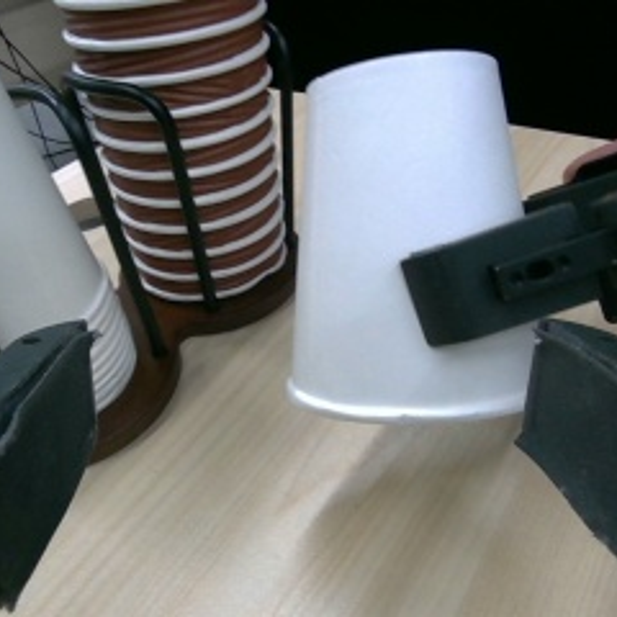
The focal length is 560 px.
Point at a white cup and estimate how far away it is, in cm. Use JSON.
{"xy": [410, 186], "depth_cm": 14.0}
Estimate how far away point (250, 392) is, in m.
0.260
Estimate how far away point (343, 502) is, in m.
0.213
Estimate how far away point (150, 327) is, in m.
0.256
